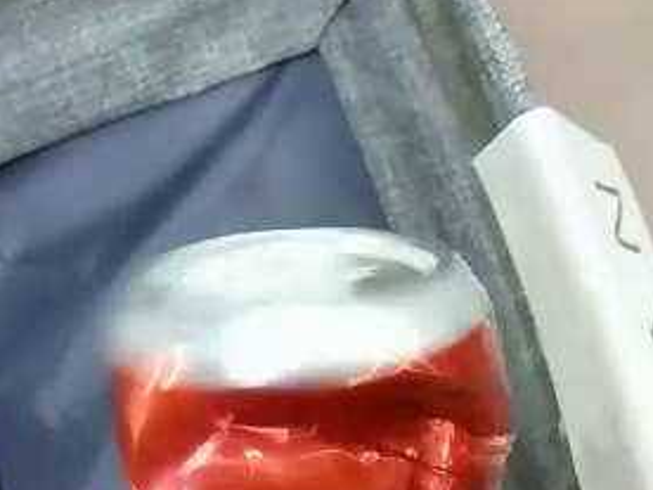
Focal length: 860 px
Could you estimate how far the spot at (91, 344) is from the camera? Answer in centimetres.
It's roughly 29.3 cm from the lens.
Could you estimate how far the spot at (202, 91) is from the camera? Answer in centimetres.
It's roughly 30.8 cm from the lens.
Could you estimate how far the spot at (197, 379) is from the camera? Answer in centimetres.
It's roughly 8.9 cm from the lens.
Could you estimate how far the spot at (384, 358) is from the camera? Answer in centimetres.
It's roughly 9.0 cm from the lens.
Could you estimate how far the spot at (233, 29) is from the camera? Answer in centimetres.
It's roughly 29.8 cm from the lens.
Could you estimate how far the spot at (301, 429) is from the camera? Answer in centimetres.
It's roughly 9.0 cm from the lens.
